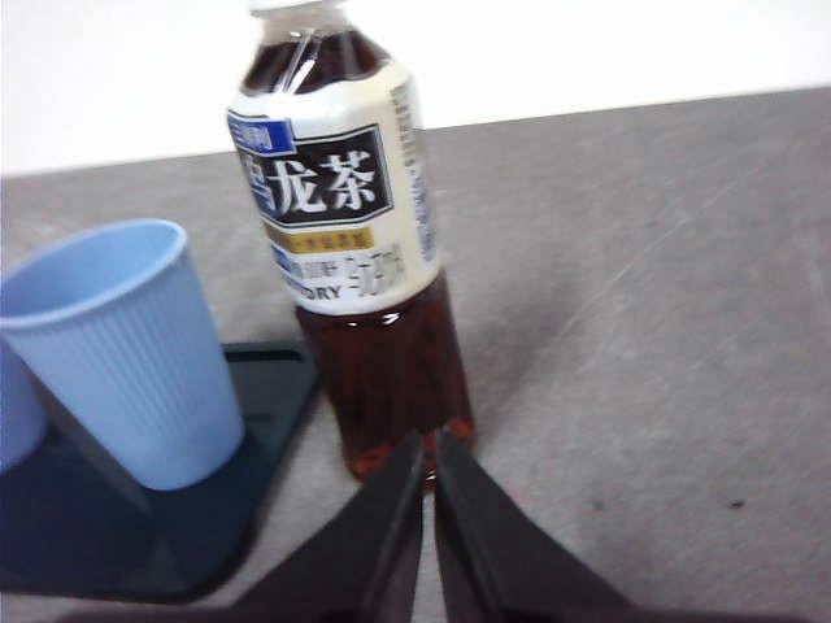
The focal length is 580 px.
To get the tool pointing straight at the bottle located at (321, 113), which way do I go and by how much (cm)?
left 3.1 / up 6.4

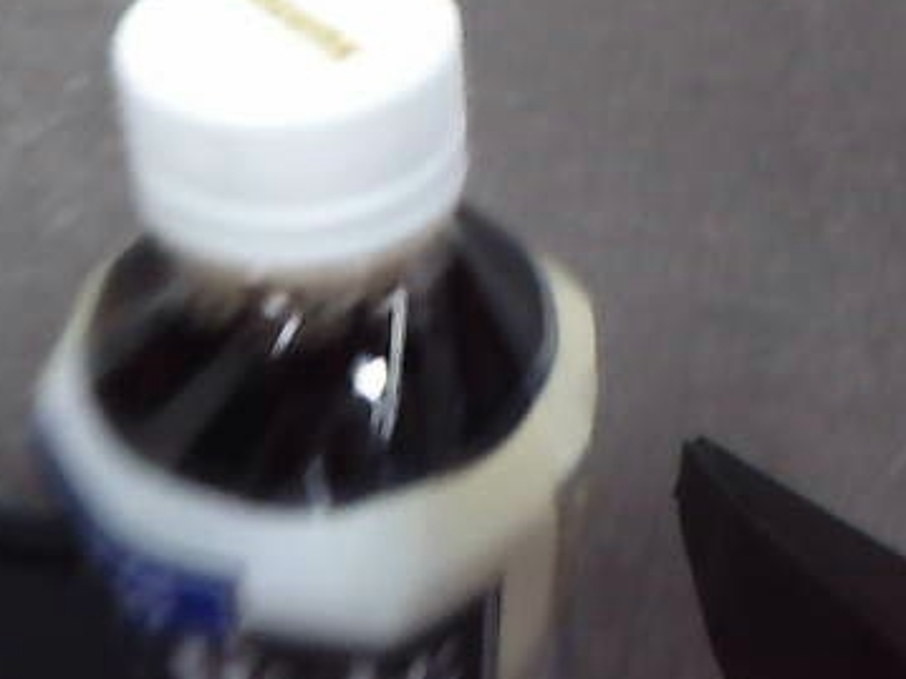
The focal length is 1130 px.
To get the tool pointing straight at the bottle, which way do I go and by how much (cm)?
left 0.2 / up 1.8

